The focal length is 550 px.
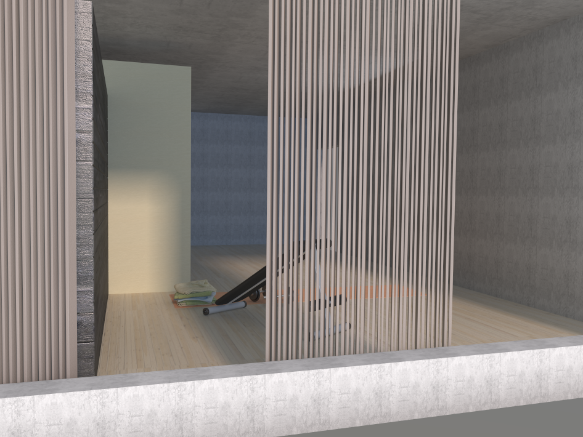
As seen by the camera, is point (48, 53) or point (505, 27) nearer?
point (48, 53)

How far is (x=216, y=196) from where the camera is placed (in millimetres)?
11523

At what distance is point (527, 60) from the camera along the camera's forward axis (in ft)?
18.1

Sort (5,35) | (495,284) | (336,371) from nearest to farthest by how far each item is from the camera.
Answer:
(5,35) < (336,371) < (495,284)

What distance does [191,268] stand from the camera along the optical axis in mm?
8053

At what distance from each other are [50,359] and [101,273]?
5.51 feet

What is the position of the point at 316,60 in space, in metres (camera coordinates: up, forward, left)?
(0.82, 2.82, -0.13)

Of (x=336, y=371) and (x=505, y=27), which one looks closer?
(x=336, y=371)

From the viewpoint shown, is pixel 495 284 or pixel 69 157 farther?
pixel 495 284

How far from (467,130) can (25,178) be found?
5299mm

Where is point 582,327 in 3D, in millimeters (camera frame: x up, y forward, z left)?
(-938, 4658, -2496)

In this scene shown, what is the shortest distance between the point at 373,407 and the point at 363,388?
118mm

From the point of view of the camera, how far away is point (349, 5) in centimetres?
286

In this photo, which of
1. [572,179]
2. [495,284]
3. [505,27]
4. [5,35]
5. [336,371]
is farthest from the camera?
[495,284]

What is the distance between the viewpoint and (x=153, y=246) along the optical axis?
607 centimetres

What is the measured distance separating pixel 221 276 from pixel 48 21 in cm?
515

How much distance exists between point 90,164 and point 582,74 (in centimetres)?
427

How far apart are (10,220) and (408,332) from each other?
6.87ft

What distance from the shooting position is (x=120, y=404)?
2.41 m

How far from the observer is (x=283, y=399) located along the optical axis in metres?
2.63

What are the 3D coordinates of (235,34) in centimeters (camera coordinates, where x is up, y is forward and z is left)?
(192, 571, 58)

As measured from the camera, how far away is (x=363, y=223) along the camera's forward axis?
294 centimetres

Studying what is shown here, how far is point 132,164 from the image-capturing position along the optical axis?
5.96 metres
